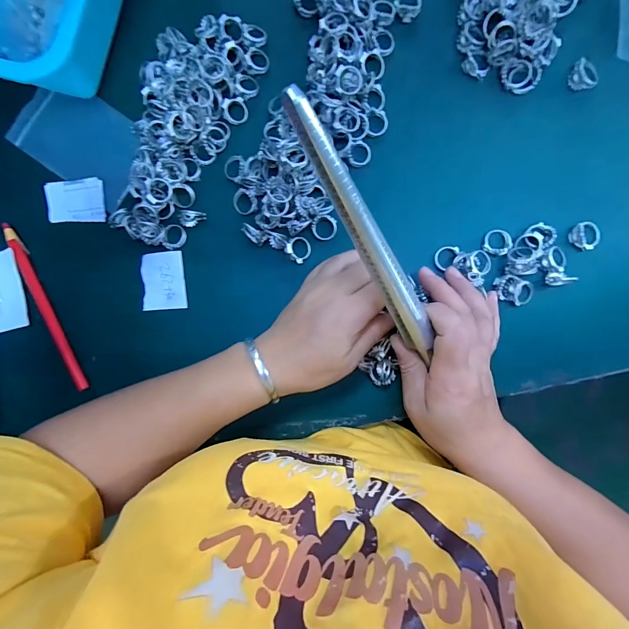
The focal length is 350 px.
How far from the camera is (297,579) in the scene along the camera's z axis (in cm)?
15.2

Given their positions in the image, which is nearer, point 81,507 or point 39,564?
point 39,564

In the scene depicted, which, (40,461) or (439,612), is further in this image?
(40,461)

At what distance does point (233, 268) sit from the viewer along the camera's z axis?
318 mm

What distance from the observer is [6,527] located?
155mm

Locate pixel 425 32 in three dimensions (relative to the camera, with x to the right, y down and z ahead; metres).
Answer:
(0.098, -0.248, 0.311)

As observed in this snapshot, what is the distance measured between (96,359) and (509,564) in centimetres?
34.5

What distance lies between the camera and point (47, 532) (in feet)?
0.553

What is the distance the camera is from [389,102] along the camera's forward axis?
12.25 inches

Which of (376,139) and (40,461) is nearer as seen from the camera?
(40,461)

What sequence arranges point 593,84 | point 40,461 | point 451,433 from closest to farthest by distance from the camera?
point 40,461
point 451,433
point 593,84

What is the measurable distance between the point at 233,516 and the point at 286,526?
0.027 meters

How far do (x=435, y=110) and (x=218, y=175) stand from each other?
203mm

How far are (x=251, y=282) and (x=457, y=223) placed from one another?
193 millimetres

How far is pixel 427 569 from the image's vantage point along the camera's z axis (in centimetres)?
16.6

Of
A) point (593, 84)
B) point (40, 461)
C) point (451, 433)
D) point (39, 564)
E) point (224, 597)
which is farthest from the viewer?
point (593, 84)

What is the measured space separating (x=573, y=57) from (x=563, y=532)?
1.247 feet

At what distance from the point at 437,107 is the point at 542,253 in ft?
0.519

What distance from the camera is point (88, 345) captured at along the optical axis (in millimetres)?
320

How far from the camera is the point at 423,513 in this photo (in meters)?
0.193

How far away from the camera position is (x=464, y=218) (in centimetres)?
31.0

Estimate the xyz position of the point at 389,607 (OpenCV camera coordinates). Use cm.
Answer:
(3.2, 12.5, 14.5)

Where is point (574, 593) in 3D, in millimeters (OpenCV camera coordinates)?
(119, 128, 156)
